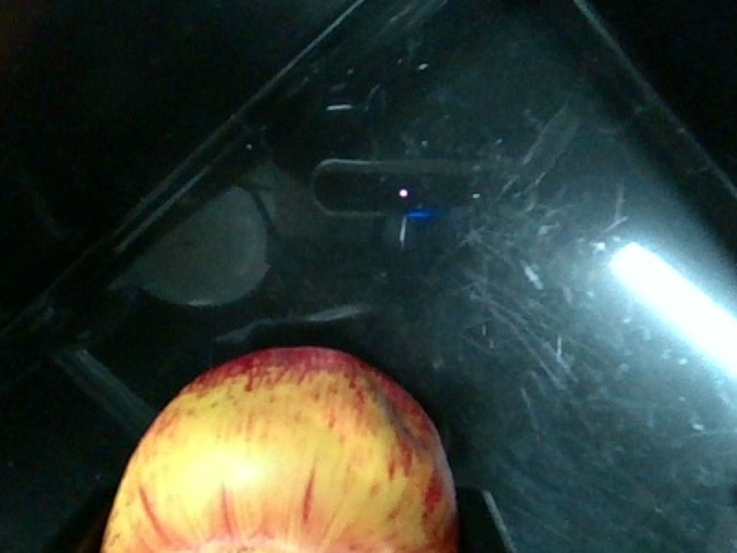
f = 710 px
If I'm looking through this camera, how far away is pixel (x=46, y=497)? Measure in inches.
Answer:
~7.4 inches
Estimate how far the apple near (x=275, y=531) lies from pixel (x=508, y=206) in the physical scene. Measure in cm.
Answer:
~9.1 centimeters
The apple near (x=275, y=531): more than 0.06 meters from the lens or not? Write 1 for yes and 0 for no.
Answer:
1
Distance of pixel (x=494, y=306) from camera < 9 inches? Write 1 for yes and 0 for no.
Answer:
1
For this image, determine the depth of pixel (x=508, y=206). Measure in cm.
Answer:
~16.8 centimeters
